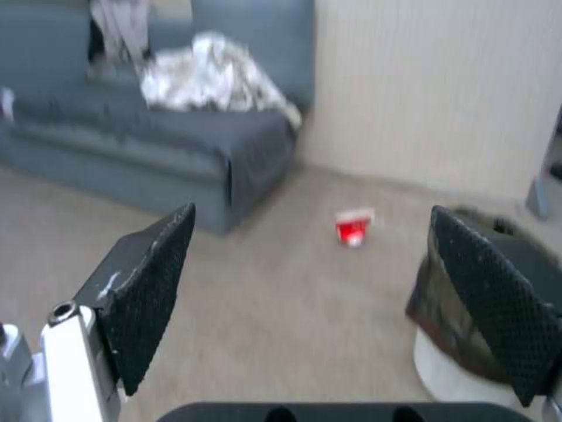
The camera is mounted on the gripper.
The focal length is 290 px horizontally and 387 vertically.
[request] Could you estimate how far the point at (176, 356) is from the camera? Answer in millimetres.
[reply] Looks like 646mm.
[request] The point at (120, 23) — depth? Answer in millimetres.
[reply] About 1597mm from the camera.
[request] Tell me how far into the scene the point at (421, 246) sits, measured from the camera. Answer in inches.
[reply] Maybe 42.4in.
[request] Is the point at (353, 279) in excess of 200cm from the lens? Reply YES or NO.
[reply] NO.
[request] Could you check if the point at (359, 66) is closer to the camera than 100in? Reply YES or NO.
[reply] YES.
